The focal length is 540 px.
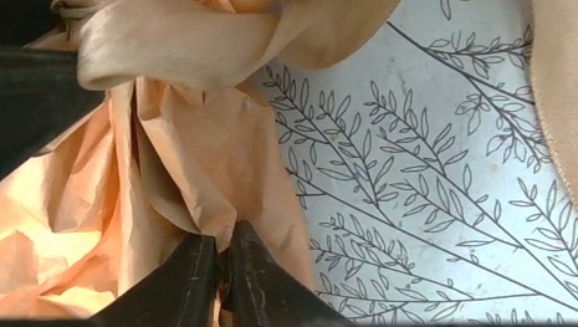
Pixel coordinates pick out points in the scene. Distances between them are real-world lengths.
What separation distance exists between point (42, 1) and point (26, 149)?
32 millimetres

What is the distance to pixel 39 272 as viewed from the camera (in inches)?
5.23

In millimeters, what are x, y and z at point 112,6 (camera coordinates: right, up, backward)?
(-31, 28, -93)

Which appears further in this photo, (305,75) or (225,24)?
(305,75)

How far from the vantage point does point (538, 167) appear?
0.467ft

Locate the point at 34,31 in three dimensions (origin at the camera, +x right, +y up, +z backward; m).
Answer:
(-0.054, 0.028, -0.109)

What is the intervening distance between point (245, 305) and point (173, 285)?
14mm

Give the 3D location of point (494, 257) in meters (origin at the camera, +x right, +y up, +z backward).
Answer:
(0.054, -0.025, -0.150)

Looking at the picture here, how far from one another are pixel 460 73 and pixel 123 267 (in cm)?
9.5

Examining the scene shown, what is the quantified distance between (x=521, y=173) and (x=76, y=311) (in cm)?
12.0

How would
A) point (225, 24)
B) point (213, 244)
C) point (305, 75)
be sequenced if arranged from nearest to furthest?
point (225, 24) < point (213, 244) < point (305, 75)

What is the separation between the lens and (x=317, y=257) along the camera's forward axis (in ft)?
0.515

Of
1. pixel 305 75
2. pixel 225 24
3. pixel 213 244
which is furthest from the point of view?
pixel 305 75

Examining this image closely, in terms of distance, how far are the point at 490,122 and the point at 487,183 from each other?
1.6 centimetres

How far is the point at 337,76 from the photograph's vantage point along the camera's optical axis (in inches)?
5.65

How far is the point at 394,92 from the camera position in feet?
0.468

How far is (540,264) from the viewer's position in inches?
5.84

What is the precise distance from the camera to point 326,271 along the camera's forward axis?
158 millimetres

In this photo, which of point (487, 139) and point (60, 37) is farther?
point (487, 139)

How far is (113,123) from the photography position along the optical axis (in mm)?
114

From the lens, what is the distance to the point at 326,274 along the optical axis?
0.518ft

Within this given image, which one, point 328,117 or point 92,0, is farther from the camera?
point 328,117
